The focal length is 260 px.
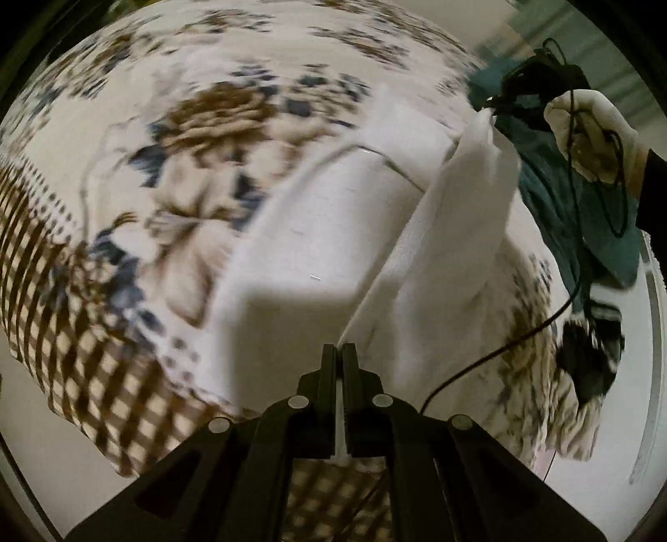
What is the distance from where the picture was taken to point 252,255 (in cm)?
21.8

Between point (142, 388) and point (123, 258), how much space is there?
0.377ft

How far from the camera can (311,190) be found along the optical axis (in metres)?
0.257

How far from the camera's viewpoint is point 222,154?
8.93 inches

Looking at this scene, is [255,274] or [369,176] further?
[369,176]

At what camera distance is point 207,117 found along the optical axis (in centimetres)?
22.9

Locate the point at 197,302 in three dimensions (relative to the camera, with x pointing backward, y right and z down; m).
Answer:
(-0.190, -0.116, 0.018)

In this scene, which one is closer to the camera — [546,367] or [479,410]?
[479,410]

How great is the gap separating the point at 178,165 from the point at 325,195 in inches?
6.39

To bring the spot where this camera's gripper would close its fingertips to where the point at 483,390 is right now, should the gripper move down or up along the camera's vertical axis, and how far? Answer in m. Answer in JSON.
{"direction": "down", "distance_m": 0.109}

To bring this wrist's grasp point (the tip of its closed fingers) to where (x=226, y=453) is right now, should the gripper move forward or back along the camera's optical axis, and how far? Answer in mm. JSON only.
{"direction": "back", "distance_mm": 80}

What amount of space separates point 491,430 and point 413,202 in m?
0.337

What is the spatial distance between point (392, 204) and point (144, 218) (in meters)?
0.272

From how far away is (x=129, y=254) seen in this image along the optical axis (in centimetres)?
17.2

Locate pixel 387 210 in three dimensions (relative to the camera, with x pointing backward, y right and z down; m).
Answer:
(-0.289, 0.059, -0.082)

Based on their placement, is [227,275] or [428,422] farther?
[227,275]

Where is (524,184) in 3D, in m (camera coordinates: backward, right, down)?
(-0.459, 0.447, -0.231)

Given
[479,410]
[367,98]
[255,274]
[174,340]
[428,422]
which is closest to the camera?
[428,422]

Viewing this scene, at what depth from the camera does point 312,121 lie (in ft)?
0.924

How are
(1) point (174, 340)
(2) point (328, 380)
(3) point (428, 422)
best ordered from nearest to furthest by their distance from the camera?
(3) point (428, 422), (2) point (328, 380), (1) point (174, 340)

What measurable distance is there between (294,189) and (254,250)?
78 mm

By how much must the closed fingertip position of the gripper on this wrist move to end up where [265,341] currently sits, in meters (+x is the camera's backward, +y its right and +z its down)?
(-0.075, -0.060, 0.016)

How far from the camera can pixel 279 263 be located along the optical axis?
22.6 centimetres

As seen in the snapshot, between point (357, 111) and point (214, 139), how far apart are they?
0.692 feet

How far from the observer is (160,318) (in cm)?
17.3

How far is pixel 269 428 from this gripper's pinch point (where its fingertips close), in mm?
73

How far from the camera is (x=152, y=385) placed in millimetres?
157
